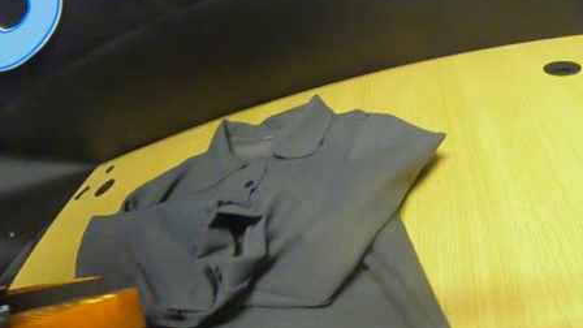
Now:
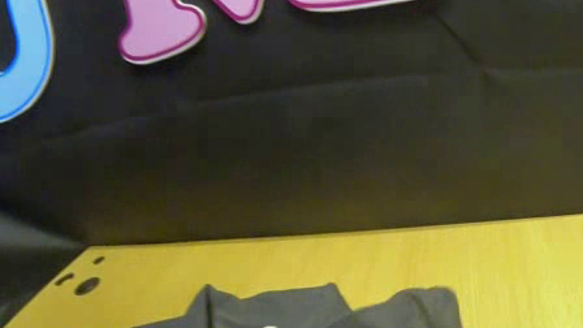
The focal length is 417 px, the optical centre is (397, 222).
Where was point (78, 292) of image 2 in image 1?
[98, 194]
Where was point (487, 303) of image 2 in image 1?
[421, 104]
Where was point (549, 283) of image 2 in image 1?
[466, 86]
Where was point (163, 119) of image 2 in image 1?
[160, 26]
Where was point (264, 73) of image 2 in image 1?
out of view
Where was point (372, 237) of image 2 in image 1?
[333, 87]
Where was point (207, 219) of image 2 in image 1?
[202, 100]
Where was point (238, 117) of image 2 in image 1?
[219, 12]
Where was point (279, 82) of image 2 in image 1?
out of view
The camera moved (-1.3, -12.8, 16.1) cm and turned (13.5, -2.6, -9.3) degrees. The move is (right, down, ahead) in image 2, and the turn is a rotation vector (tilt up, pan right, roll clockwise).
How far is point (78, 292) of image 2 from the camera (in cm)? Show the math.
Match in image 1: (98, 194)
Lens distortion: too large to triangulate
Depth by eye ≈ 53.1 cm
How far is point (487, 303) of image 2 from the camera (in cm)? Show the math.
Match in image 1: (421, 104)
Lens distortion: too large to triangulate
Depth by eye ≈ 38.7 cm
